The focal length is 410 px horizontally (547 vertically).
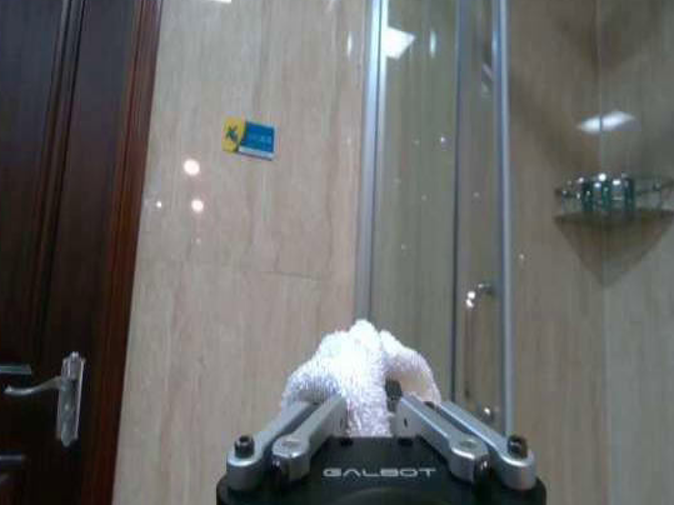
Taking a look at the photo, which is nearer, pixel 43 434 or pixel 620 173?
pixel 43 434

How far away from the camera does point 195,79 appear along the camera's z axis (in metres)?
0.96

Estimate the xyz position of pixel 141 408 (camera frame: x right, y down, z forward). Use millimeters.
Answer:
(-409, 245, 853)

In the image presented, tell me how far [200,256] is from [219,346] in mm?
158

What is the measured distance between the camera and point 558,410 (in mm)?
1177

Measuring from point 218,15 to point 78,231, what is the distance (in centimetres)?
50.3

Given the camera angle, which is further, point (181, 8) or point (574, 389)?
point (574, 389)

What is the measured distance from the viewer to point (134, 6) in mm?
930

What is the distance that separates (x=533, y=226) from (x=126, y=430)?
115.1 cm

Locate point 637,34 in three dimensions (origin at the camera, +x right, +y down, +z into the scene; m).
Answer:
(0.944, -0.515, 1.255)

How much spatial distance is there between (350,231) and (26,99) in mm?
782

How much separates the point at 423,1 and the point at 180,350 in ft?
2.78

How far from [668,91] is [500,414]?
3.478ft

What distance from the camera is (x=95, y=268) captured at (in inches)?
36.95

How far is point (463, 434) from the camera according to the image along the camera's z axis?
143 millimetres

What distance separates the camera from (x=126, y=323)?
0.84m

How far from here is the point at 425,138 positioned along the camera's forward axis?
903 millimetres

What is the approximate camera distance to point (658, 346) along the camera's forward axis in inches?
43.81

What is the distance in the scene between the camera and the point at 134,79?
909 millimetres

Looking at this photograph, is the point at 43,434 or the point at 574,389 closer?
the point at 43,434

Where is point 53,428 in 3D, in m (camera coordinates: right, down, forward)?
(-0.615, 0.286, 0.883)
